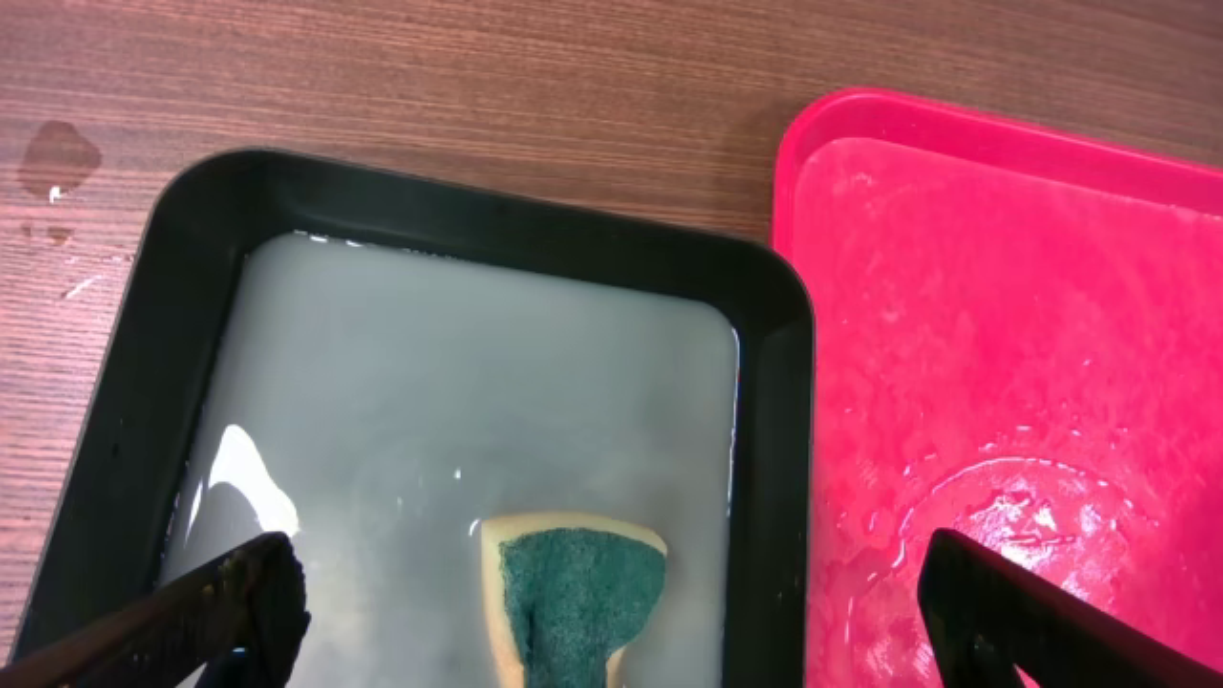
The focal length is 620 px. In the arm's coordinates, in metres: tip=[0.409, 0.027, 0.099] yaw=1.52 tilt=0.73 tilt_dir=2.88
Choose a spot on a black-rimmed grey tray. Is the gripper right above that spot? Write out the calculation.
Black-rimmed grey tray: pixel (776, 440)
Spot straight below the gripper: (557, 540)
Gap right in the image ≈ 0.070 m
Gap up in the image ≈ 0.030 m
Image right, in the arm's axes = (cos(yaw), sin(yaw)) = (cos(1.52), sin(1.52)) = (0.051, 0.999)
Image up, in the arm's axes = (-sin(yaw), cos(yaw)) = (-0.999, 0.051)
Move = gap right × image right + gap up × image up = 0.070 × (0.051, 0.999) + 0.030 × (-0.999, 0.051) = (-0.026, 0.071) m
New position = tip + move = (0.409, 0.027) + (-0.026, 0.071) = (0.383, 0.098) m
Length of the move = √((-0.026)² + 0.071²) = 0.076 m
Lined up (within 0.02 m)? 0.076 ≥ 0.02, so no
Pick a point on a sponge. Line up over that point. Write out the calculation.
Sponge: pixel (612, 585)
Spot straight below the gripper: (557, 540)
Gap right in the image ≈ 0.016 m
Gap up in the image ≈ -0.012 m
Image right, in the arm's axes = (cos(yaw), sin(yaw)) = (cos(1.52), sin(1.52)) = (0.051, 0.999)
Image up, in the arm's axes = (-sin(yaw), cos(yaw)) = (-0.999, 0.051)
Move = gap right × image right + gap up × image up = 0.016 × (0.051, 0.999) + (-0.012) × (-0.999, 0.051) = (0.013, 0.015) m
New position = tip + move = (0.409, 0.027) + (0.013, 0.015) = (0.422, 0.042) m
Length of the move = √(0.013² + 0.015²) = 0.01985 m
Lined up before moving (within 0.02 m)? 0.01985 < 0.02, so yes
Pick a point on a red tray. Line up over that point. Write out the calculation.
Red tray: pixel (1011, 327)
Spot straight below the gripper: (557, 540)
Gap right in the image ≈ 0.186 m
Gap up in the image ≈ 0.081 m
Image right, in the arm's axes = (cos(yaw), sin(yaw)) = (cos(1.52), sin(1.52)) = (0.051, 0.999)
Image up, in the arm's axes = (-sin(yaw), cos(yaw)) = (-0.999, 0.051)
Move = gap right × image right + gap up × image up = 0.186 × (0.051, 0.999) + 0.081 × (-0.999, 0.051) = (-0.071, 0.190) m
New position = tip + move = (0.409, 0.027) + (-0.071, 0.190) = (0.338, 0.217) m
Length of the move = √((-0.071)² + 0.190²) = 0.203 m
Lined up before moving (within 0.02 m)? 0.203 ≥ 0.02, so no
